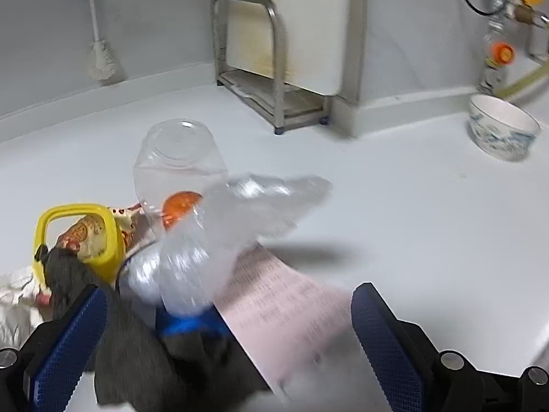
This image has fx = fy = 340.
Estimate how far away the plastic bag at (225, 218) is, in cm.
16.3
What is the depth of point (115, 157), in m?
0.403
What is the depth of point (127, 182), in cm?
35.9
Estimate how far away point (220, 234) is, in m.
0.155
